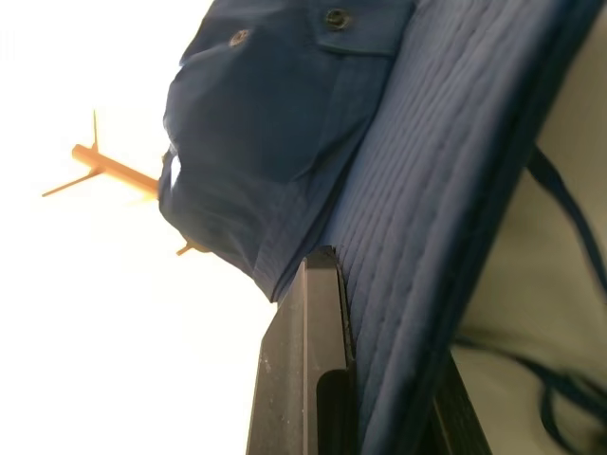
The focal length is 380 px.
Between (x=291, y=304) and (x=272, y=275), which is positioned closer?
(x=291, y=304)

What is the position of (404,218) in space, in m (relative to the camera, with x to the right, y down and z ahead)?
(0.018, -0.002, 0.066)

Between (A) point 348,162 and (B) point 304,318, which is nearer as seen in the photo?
(B) point 304,318

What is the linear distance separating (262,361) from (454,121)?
54 millimetres

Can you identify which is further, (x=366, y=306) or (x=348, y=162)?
(x=348, y=162)

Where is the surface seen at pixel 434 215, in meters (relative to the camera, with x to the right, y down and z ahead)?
(0.021, -0.002, 0.061)

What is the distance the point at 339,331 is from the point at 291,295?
16mm

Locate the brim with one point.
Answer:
(447, 189)

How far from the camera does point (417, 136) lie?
0.07 metres

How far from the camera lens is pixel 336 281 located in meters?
0.07

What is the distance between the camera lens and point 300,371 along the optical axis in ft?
0.20

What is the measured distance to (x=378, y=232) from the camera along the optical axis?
71 mm

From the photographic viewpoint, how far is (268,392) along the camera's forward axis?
0.06 m

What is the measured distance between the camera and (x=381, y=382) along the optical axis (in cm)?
5.7

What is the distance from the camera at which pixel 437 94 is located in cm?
7.5

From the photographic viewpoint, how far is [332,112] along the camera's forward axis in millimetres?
140

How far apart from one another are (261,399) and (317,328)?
0.049 feet
